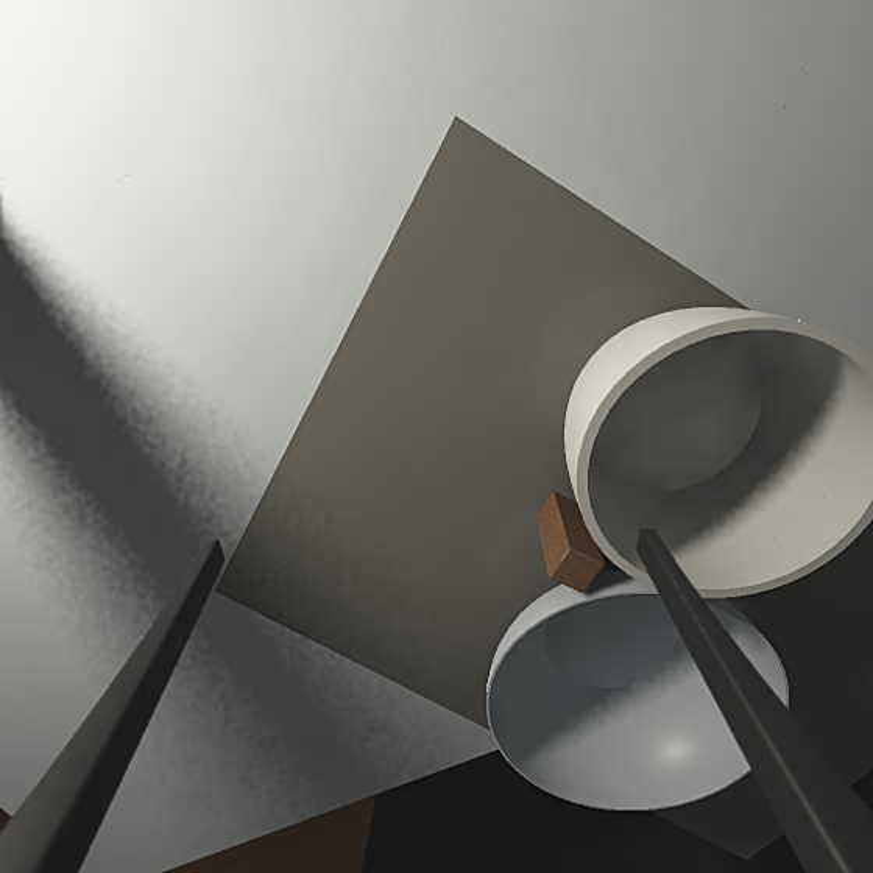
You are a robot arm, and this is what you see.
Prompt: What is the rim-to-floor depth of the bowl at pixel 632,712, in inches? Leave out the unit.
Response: 2.1

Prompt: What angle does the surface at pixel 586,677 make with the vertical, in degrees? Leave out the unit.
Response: 88

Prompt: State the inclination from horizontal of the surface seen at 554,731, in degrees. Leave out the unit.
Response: 53

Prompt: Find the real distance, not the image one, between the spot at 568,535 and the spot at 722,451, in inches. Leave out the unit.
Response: 4.0

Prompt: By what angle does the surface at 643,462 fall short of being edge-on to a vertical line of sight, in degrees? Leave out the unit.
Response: 90

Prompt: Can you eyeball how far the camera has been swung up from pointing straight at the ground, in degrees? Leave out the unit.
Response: 21

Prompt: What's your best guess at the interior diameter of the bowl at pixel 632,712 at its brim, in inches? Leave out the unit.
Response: 6.0

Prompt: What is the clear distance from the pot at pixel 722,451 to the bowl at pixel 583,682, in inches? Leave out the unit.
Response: 0.5

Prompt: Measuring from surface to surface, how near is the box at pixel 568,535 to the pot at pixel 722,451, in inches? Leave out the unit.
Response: 0.4

